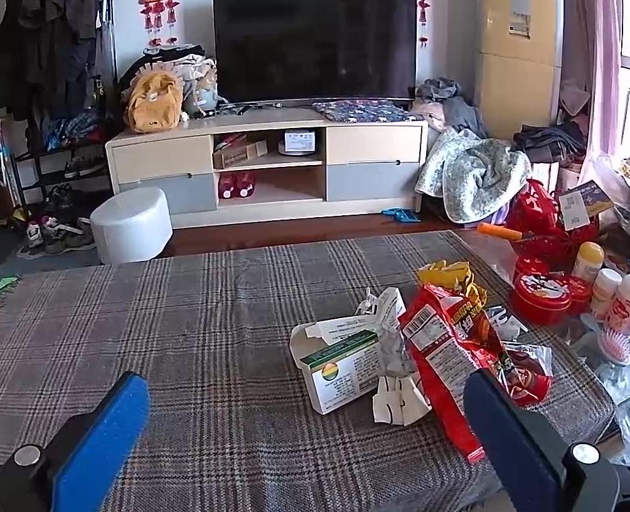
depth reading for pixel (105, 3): 1.48 m
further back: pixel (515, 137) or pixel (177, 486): pixel (515, 137)
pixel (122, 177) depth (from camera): 1.56 m
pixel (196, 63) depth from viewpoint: 1.64 m
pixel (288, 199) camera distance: 1.79 m
